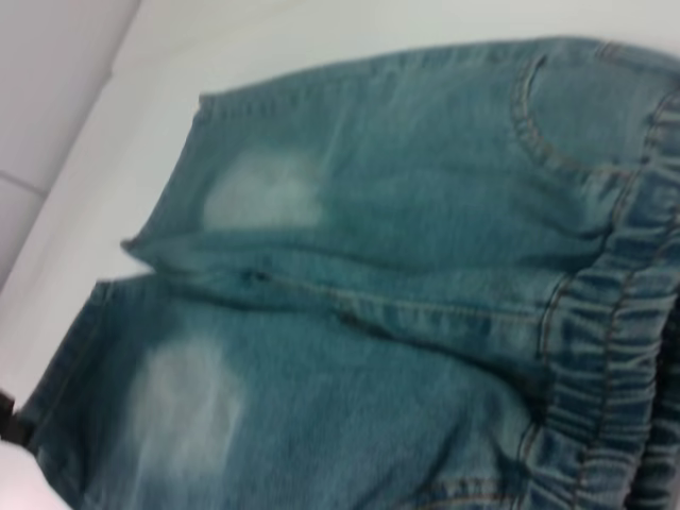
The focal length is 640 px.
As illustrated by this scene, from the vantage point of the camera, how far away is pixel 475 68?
36.2cm

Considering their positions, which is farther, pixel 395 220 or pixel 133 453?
pixel 133 453

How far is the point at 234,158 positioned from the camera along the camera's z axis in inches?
21.51

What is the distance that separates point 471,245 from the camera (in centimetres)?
31.0

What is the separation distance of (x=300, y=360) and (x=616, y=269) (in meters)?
0.18

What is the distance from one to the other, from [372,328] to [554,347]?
106 mm

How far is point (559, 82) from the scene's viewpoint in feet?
1.01

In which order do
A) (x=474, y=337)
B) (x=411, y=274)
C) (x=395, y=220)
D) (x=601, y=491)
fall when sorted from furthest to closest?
(x=395, y=220), (x=411, y=274), (x=474, y=337), (x=601, y=491)

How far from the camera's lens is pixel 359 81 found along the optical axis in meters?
0.46

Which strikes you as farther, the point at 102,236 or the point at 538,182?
the point at 102,236

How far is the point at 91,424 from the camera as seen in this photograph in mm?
527

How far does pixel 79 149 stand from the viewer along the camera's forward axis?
33.95 inches

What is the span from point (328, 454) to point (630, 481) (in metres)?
0.15

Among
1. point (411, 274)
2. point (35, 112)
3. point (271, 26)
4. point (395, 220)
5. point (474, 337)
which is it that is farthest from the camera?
point (35, 112)

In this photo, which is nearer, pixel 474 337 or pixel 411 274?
pixel 474 337

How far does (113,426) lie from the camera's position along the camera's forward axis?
50.4 centimetres

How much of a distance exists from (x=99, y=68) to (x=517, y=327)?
838 millimetres

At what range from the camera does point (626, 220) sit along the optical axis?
256 millimetres

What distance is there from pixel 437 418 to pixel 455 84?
192 mm

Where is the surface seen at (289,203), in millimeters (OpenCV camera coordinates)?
(-40, -38, 458)

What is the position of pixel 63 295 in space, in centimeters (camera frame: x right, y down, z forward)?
(-30.0, 4.1, 68.8)

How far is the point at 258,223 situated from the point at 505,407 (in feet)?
0.87

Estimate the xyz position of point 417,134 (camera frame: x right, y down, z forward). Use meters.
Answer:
(0.042, -0.073, 0.381)
